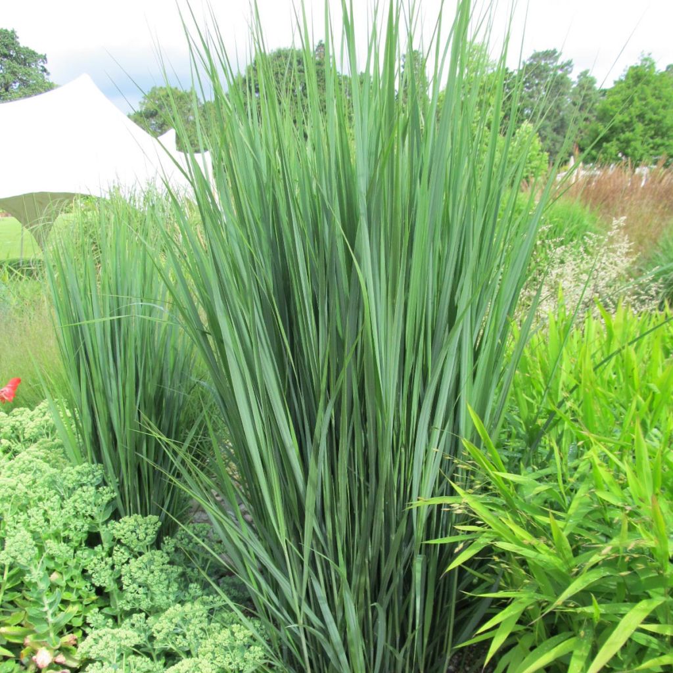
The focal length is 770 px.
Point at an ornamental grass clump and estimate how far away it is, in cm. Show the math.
Pixel: (123, 354)
Edges: (102, 200), (166, 529)
Span in the image = √((166 − 102)² + (529 − 200)²) = 335 px
True span ≈ 118.7 cm
Depth = focal length × true span ÷ span in the image = 770 × 118.7 ÷ 335 = 272.8 cm
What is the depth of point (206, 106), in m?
2.023
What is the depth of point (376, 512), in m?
1.994
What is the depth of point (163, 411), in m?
2.798
